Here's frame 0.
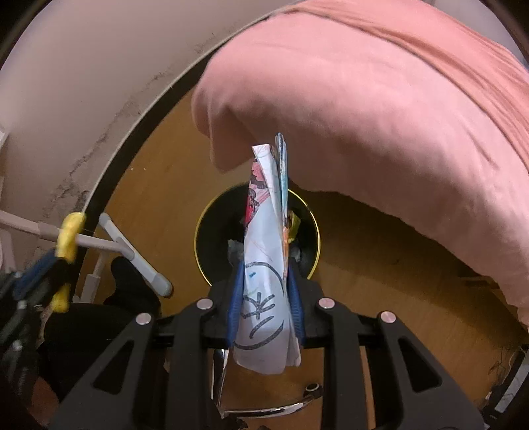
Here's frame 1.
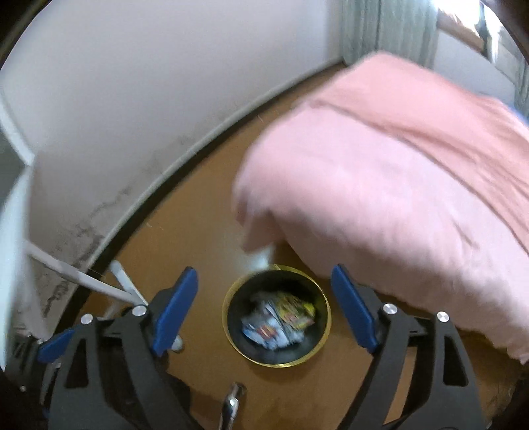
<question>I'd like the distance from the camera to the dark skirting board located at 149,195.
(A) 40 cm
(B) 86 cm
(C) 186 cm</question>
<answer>B</answer>
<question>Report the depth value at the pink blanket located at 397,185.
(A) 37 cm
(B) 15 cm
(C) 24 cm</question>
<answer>A</answer>
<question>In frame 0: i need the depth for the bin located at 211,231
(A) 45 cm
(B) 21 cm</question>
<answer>A</answer>
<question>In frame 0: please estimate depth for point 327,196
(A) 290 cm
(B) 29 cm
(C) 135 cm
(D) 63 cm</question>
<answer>D</answer>
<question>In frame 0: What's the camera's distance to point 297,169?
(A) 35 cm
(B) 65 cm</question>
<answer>A</answer>
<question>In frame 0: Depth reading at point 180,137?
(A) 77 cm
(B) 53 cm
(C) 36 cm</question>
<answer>A</answer>
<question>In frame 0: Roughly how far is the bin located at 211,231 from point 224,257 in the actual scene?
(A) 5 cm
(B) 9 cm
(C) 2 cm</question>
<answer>B</answer>
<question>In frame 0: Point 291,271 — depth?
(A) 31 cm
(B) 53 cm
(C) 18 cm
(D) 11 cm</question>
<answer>D</answer>
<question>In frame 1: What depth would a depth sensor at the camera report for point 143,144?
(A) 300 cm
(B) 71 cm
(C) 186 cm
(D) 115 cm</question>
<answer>B</answer>
